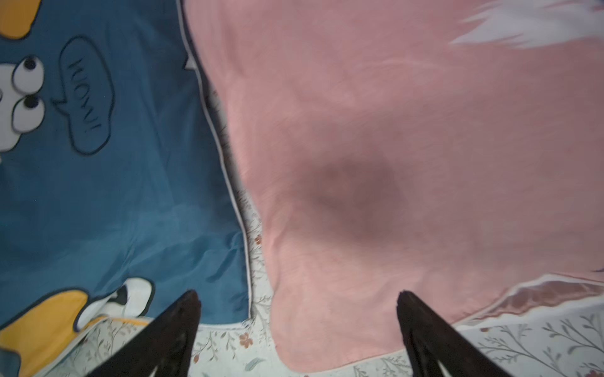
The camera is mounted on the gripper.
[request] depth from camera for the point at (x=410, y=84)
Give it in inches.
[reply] The range from the camera to the point at (x=410, y=84) is 5.4 in.
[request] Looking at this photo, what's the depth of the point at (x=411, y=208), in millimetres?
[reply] The estimated depth of the point at (x=411, y=208) from the camera is 149 mm.
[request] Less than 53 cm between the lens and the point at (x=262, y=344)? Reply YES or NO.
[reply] YES.
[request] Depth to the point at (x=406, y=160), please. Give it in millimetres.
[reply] From where the picture was taken, the point at (x=406, y=160) is about 144 mm away.
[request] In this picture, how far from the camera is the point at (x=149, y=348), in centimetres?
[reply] The point at (x=149, y=348) lies at roughly 6.6 cm from the camera.
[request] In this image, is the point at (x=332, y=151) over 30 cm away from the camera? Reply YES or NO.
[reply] NO.
